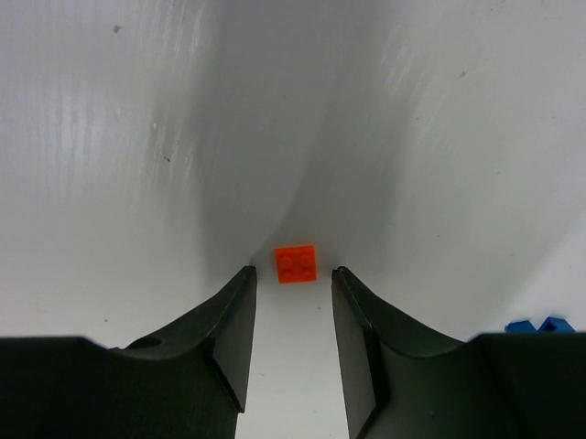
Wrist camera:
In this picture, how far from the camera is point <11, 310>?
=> 6.2 inches
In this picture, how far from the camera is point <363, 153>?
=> 5.0 inches
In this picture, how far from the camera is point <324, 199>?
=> 5.4 inches
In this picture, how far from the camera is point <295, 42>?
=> 4.3 inches
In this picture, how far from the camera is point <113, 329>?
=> 6.5 inches
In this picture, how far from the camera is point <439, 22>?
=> 4.3 inches
